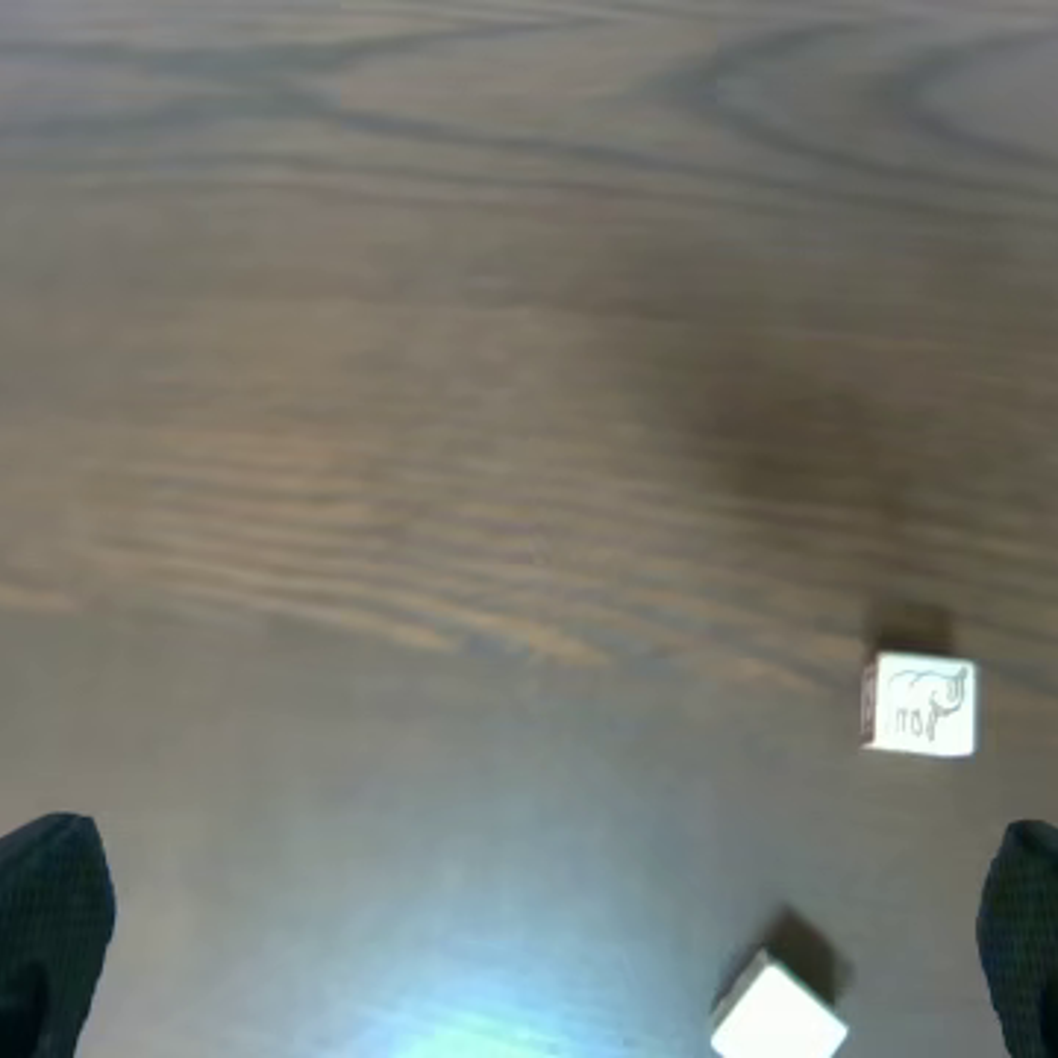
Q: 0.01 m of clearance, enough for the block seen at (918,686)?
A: Nope.
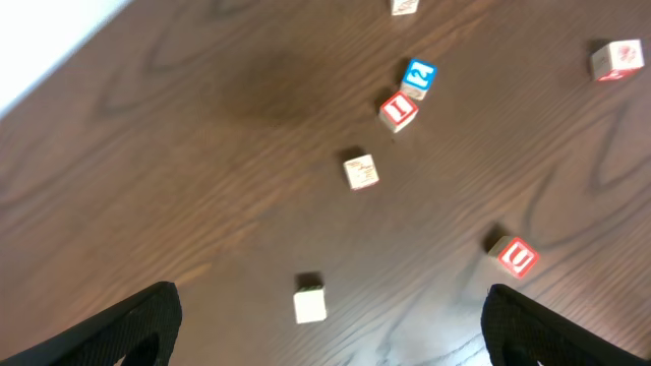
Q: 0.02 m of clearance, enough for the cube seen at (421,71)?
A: Nope.
